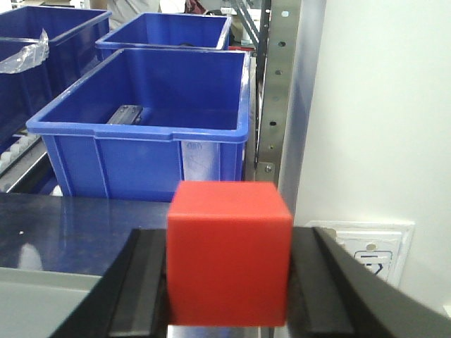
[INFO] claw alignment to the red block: Right by 1 mm, up by 24 mm
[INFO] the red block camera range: 87 mm
